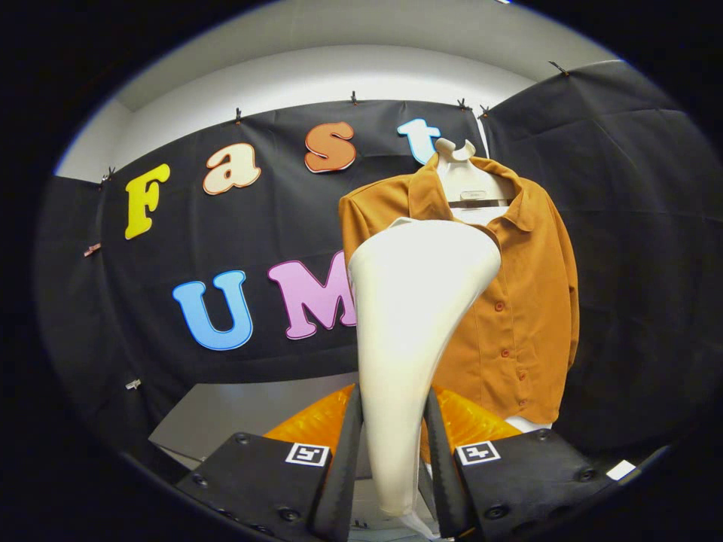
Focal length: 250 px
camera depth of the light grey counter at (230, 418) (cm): 36
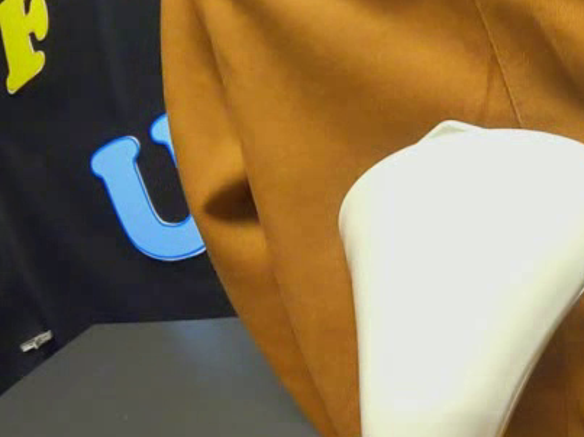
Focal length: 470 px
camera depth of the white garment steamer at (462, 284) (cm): 12
